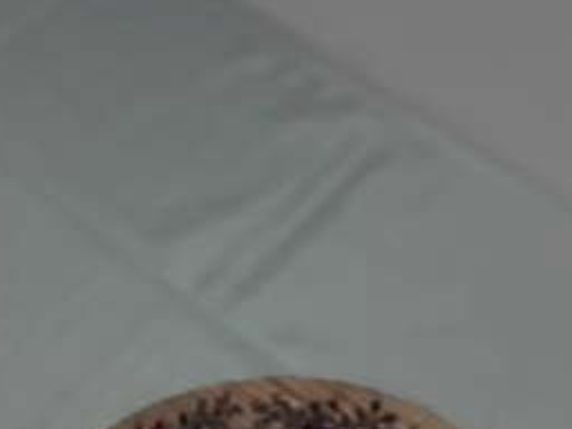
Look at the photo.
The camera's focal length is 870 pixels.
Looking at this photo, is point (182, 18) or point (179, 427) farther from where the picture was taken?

Point (182, 18).

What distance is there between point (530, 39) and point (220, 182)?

About 21.1 cm.

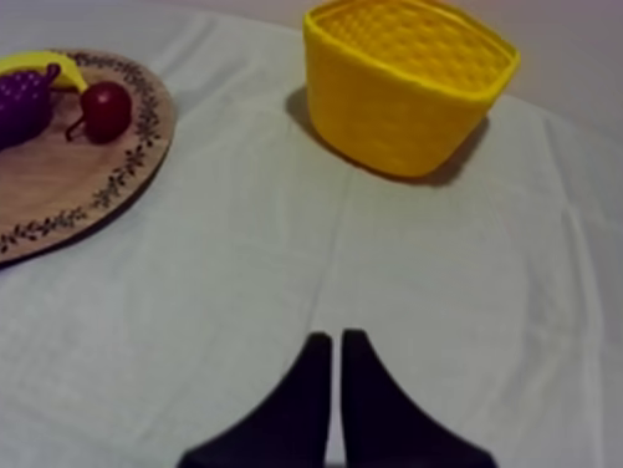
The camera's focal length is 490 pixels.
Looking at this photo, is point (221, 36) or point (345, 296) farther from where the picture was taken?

Point (221, 36).

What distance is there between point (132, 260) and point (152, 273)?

About 1.8 cm.

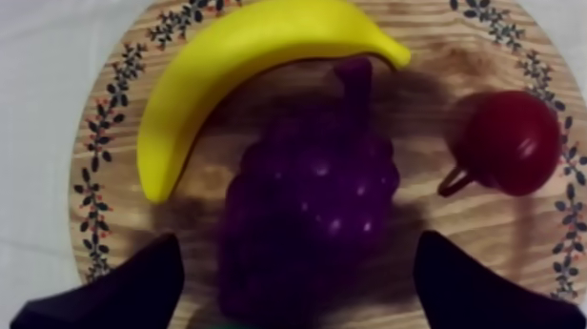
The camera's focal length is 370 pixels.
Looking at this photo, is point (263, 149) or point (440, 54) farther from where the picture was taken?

Point (440, 54).

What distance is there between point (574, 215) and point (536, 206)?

About 2.5 cm.

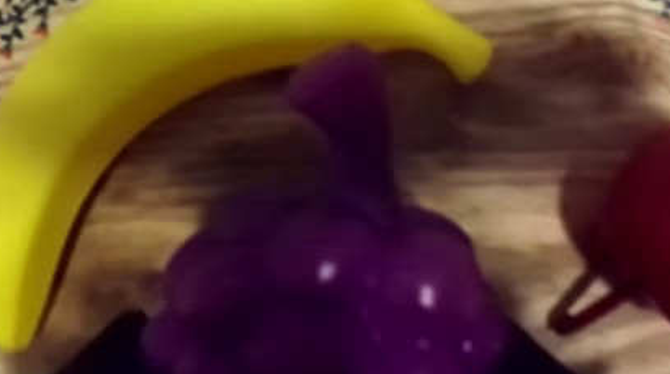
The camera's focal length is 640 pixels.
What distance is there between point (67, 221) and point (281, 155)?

About 5.7 cm.

